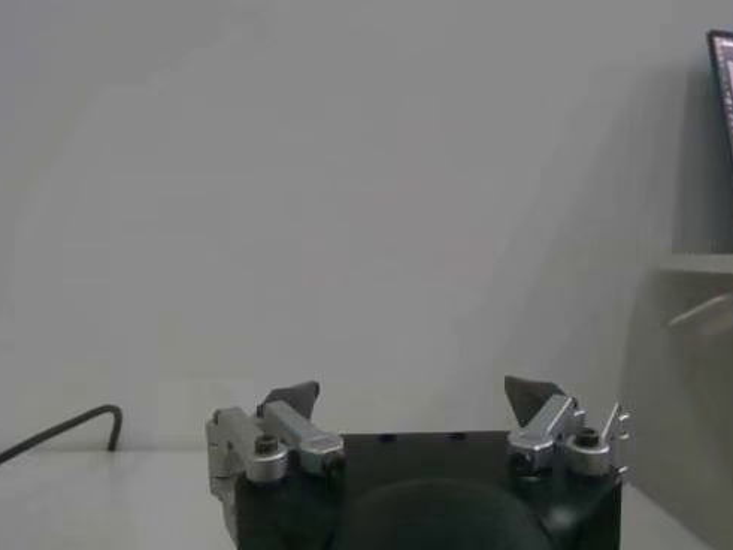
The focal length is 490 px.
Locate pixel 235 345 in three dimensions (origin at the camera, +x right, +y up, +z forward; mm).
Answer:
(-133, -72, 511)

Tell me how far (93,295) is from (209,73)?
0.25 meters

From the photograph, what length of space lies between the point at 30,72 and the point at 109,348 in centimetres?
27.1

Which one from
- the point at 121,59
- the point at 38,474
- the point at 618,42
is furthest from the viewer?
the point at 618,42

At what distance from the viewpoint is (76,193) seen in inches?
19.41

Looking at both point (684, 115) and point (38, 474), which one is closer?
point (38, 474)

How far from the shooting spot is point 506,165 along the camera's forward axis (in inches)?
20.98

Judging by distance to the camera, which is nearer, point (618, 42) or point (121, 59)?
point (121, 59)

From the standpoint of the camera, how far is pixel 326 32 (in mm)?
509

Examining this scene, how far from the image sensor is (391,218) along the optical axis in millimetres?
522

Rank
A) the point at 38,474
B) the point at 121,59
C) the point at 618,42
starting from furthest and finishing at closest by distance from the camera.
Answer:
1. the point at 618,42
2. the point at 121,59
3. the point at 38,474

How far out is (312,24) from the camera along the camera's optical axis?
0.51 metres

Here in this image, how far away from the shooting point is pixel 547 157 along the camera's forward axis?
21.14 inches

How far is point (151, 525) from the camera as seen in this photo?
368 millimetres

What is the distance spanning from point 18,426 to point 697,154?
2.583 ft

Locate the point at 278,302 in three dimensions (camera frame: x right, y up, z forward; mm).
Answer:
(-90, -29, 514)

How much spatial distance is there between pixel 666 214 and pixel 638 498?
321 mm

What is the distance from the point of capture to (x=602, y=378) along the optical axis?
1.801 feet

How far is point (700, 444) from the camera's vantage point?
560 mm

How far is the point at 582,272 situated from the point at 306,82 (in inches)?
14.34

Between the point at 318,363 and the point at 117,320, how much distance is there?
0.20m

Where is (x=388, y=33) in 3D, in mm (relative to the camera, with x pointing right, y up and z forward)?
(24, 251, 515)

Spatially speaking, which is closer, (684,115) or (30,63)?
(30,63)
